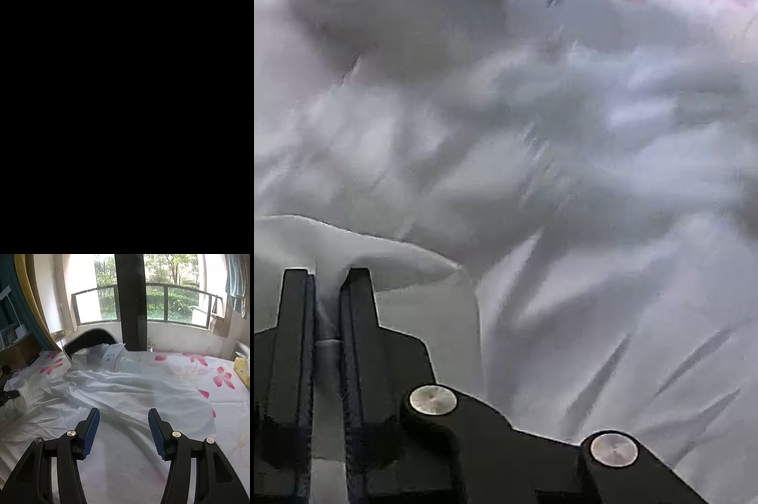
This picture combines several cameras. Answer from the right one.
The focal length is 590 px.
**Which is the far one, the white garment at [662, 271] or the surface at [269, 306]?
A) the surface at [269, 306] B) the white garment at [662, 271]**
B) the white garment at [662, 271]

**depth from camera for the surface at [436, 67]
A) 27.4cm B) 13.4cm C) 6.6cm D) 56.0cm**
A) 27.4cm

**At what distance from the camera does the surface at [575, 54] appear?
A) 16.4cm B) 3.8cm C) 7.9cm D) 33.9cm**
D) 33.9cm

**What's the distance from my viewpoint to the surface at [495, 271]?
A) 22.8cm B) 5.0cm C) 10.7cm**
A) 22.8cm

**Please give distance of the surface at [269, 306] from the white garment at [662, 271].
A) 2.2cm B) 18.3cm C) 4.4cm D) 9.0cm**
B) 18.3cm

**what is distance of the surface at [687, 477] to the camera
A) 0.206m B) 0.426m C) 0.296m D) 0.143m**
A) 0.206m

